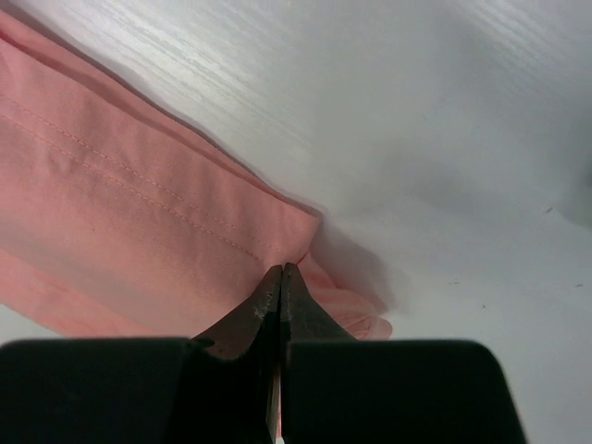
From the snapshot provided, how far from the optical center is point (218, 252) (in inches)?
6.16

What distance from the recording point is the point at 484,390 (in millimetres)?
31

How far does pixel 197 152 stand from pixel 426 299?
0.126 meters

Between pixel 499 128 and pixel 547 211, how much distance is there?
0.040 metres

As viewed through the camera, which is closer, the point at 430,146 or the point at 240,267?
the point at 430,146

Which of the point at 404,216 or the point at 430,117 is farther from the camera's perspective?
the point at 404,216

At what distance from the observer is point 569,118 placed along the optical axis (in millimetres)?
122

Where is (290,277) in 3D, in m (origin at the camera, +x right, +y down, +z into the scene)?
(-0.002, 0.018, 0.126)

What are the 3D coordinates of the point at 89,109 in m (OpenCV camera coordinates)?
(-0.083, -0.046, 0.145)

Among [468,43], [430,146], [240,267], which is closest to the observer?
[468,43]

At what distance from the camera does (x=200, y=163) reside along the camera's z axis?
0.155 metres

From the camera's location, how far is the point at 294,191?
0.159 meters

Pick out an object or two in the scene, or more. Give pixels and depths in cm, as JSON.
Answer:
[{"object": "pink shirt", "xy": [120, 213], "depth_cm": 15.1}]

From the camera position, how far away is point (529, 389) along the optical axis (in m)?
0.194

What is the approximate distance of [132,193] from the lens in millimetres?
150

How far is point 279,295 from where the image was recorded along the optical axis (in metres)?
0.109

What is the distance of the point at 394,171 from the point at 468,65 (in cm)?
4.4

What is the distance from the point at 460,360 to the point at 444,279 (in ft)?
0.478
